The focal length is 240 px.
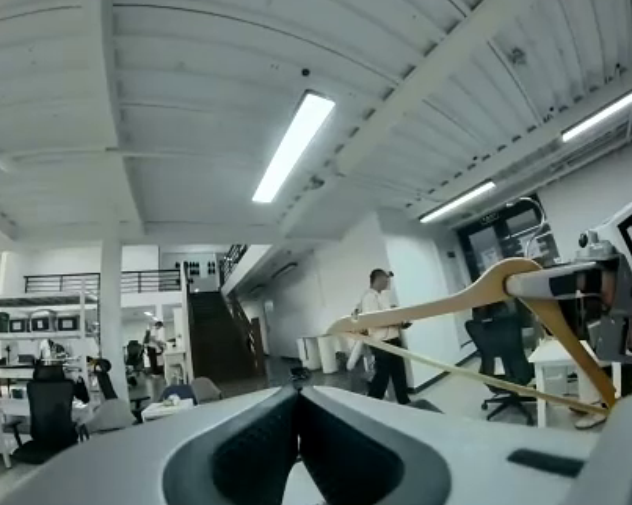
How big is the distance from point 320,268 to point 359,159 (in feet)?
9.596

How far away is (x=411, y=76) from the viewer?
5.026 feet

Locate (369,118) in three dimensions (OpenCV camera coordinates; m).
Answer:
(0.477, -1.175, 1.940)

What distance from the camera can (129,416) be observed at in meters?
1.375

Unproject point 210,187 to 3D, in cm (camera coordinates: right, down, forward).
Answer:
(-115.3, -74.3, 244.4)

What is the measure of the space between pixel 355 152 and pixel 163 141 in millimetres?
1695

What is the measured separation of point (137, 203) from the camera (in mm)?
2115

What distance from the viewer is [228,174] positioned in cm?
230.9

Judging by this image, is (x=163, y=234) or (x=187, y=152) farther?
(x=163, y=234)

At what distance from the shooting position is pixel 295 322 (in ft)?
18.105

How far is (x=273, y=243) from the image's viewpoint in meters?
3.657

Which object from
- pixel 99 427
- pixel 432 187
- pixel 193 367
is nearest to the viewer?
pixel 99 427

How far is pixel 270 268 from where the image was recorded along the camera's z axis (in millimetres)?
5342

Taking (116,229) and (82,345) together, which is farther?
(116,229)

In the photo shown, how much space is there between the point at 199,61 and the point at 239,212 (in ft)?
6.778

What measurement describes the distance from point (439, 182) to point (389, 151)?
1.305 metres

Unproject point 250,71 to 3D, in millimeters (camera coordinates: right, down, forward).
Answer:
(-406, -1209, 1334)

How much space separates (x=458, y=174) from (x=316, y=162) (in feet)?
7.103

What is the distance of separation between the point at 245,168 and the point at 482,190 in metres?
2.801

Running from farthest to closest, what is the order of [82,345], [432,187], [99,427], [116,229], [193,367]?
[193,367] → [432,187] → [116,229] → [82,345] → [99,427]

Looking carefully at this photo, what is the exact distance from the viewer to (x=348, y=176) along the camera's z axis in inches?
110.38

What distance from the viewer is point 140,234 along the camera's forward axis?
8.650 feet

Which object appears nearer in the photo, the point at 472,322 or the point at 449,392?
the point at 472,322
